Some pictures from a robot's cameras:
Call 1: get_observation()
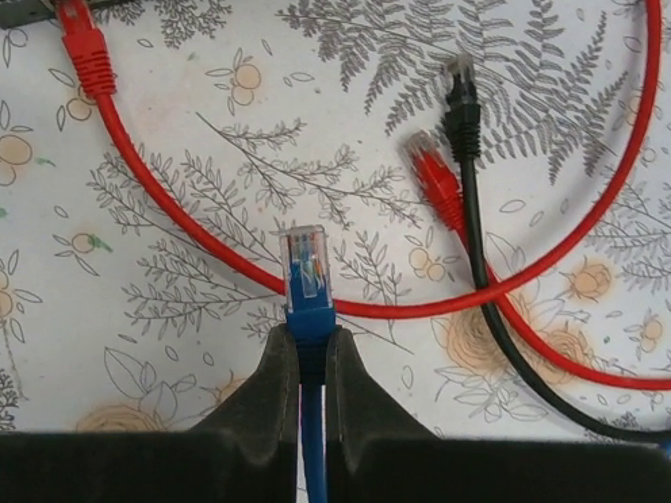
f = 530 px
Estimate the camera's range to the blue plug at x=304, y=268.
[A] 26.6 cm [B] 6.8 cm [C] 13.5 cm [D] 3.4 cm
[C] 13.5 cm

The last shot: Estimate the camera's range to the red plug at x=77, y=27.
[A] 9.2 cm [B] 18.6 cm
[B] 18.6 cm

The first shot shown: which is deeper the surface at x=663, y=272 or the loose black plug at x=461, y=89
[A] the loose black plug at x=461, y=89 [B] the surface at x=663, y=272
[B] the surface at x=663, y=272

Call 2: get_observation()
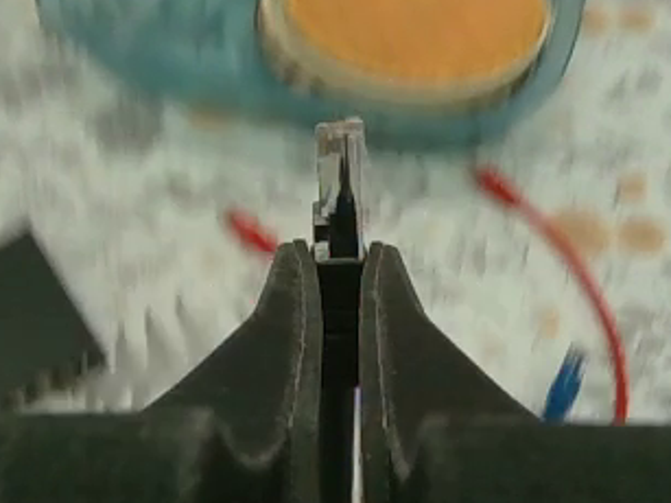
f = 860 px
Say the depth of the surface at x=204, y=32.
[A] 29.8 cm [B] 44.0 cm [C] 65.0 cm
[C] 65.0 cm

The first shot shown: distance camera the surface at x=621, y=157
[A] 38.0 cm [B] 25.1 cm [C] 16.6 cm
[B] 25.1 cm

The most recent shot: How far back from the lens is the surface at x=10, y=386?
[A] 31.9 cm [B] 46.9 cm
[B] 46.9 cm

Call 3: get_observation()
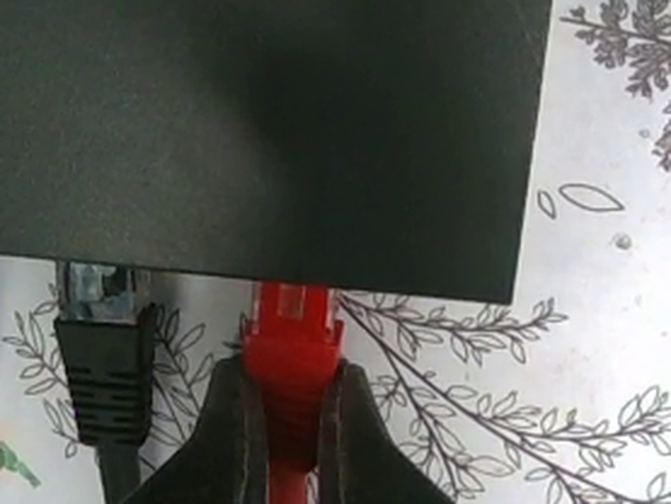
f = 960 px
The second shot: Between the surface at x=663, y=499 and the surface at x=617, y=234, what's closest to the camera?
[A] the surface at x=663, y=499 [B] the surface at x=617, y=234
[A] the surface at x=663, y=499

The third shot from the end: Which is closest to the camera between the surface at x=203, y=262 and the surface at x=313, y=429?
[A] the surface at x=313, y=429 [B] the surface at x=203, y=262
[A] the surface at x=313, y=429

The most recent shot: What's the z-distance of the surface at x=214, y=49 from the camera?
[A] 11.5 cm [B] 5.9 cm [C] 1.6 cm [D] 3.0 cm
[A] 11.5 cm

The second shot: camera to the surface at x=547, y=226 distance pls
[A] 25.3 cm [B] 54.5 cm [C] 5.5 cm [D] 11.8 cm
[B] 54.5 cm

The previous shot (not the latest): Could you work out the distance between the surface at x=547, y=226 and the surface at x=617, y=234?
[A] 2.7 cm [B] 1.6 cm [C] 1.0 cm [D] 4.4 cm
[D] 4.4 cm

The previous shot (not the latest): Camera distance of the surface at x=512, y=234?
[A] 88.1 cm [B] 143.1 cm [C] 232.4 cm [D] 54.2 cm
[D] 54.2 cm

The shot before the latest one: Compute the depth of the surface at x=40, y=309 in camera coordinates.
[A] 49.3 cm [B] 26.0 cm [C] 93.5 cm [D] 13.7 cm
[A] 49.3 cm

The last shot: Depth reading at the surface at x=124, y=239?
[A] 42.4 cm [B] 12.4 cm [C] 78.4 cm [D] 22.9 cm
[B] 12.4 cm

